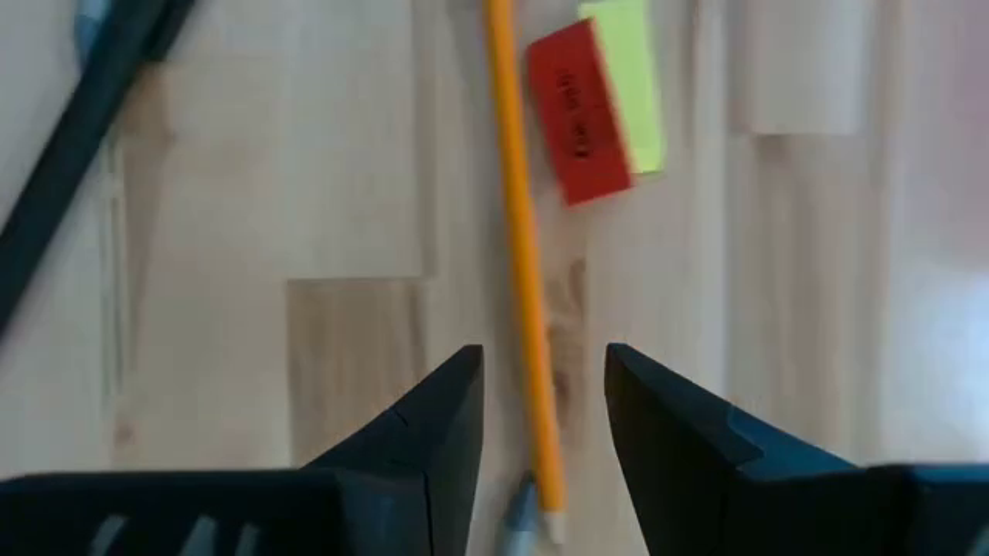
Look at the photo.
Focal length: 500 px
Is the yellow eraser at 634,77 positioned to the left or right of the gripper in this frame?
My answer: right.

Gripper-frame vertical error to the red eraser at 580,110, in centimetres?
That's 5.1 centimeters up, gripper frame.

How far ahead of the fingertips, in the direction they point, is the yellow eraser at 634,77, in centimetres?
It's 6.1 centimeters.

How far apart sideways are the gripper tips and the red eraser at 580,110, and in what direction, in centimetres?
1.1 centimeters to the right.

Report fingertip-to-pencil at 523,294 range. [centimetres]
Around 3.7 centimeters, I'd say.

Depth estimate for the red eraser at 580,110, please. [centimetres]
The red eraser at 580,110 sits about 14.0 centimeters away.

